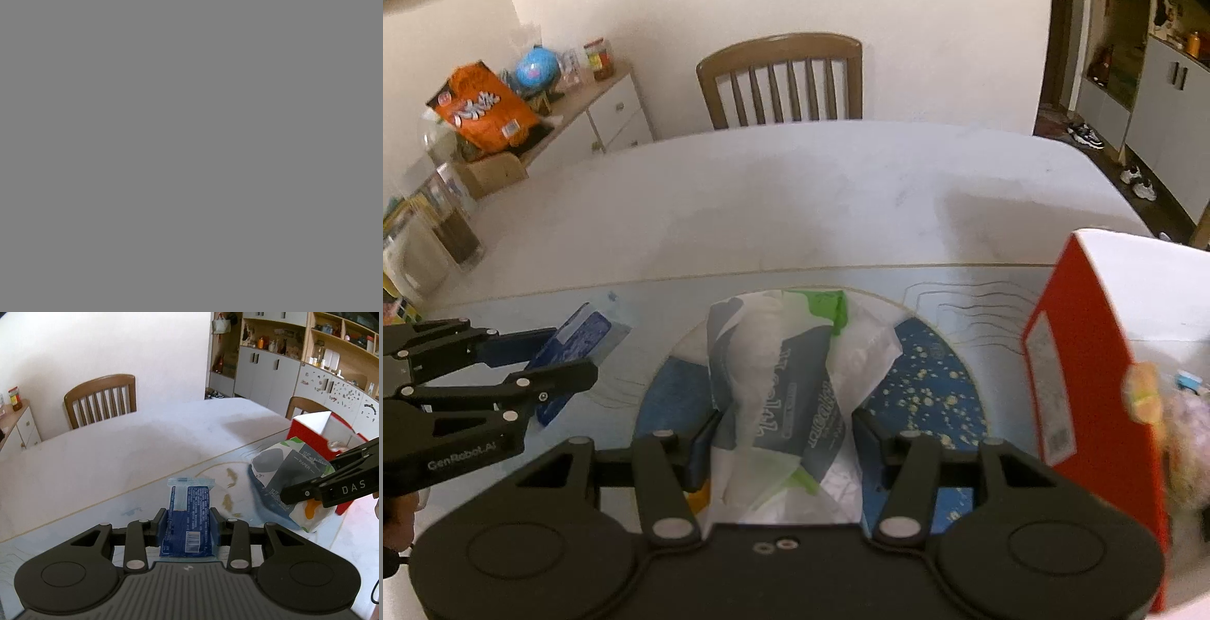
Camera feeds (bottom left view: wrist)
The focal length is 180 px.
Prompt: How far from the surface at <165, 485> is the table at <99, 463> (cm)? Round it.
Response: 16 cm

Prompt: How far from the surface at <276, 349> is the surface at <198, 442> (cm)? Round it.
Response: 252 cm

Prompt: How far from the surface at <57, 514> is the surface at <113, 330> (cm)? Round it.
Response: 104 cm

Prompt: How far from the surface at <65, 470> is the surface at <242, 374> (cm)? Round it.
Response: 265 cm

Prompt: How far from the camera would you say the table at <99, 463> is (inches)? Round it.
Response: 13 in

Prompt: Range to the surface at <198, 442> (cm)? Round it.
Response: 41 cm

